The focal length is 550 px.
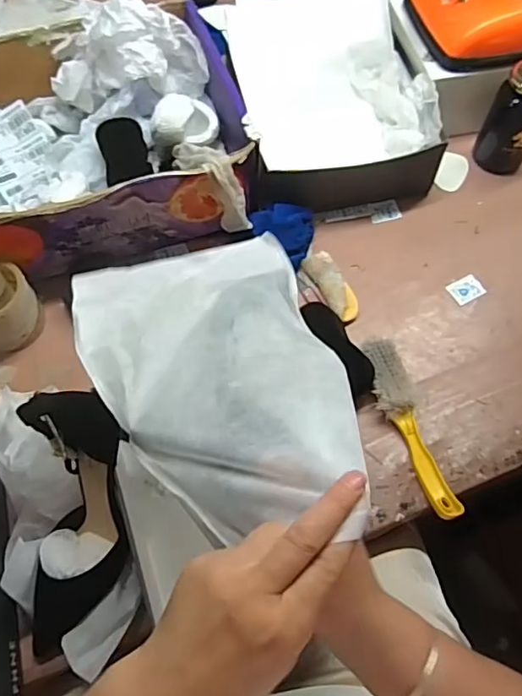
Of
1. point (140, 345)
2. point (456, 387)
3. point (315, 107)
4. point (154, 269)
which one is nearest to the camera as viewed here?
point (140, 345)

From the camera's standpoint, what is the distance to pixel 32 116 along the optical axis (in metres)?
0.820

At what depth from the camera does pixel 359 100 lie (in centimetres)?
83.2

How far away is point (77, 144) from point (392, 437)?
1.904ft

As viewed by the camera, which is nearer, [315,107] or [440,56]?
[440,56]

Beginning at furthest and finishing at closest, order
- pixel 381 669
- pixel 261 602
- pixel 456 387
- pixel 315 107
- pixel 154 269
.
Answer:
pixel 315 107
pixel 456 387
pixel 154 269
pixel 381 669
pixel 261 602

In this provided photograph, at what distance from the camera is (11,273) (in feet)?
2.181

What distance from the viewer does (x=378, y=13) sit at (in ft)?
2.708

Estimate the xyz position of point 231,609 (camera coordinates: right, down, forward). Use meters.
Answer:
(-0.014, 0.125, 0.256)

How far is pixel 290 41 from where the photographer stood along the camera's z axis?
2.807 feet

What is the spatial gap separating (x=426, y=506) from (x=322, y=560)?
38.4cm

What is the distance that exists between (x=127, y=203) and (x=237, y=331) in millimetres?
333

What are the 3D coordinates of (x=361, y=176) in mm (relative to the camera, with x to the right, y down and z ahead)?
(142, -238, 777)

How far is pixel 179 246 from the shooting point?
30.66 inches

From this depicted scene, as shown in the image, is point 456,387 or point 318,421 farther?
point 456,387

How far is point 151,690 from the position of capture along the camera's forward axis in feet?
0.859

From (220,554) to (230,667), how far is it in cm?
5.4

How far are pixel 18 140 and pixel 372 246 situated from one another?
1.768ft

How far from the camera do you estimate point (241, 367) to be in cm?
40.1

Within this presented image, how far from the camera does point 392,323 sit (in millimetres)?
733

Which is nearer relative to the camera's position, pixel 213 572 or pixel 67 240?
pixel 213 572

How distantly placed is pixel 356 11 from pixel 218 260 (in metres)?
0.541

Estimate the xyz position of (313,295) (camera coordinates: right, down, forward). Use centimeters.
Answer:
(7.2, -6.9, 73.9)
